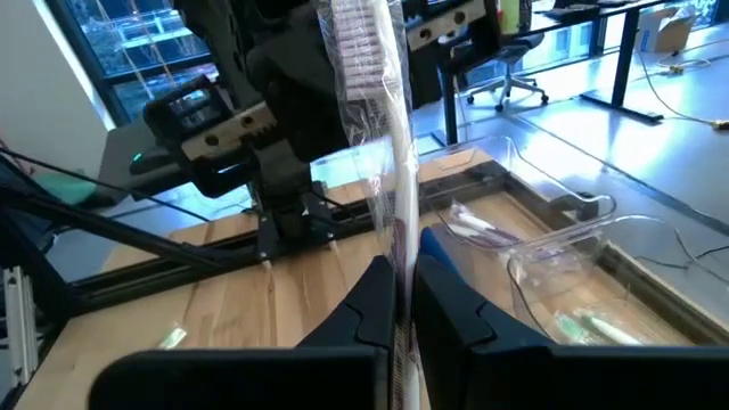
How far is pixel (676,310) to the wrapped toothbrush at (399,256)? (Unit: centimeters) 42.0 cm.
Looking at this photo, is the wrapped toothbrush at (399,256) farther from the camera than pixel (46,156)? No.
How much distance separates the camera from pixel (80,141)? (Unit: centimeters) 289.8 cm.
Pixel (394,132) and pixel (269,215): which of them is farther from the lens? Pixel (269,215).
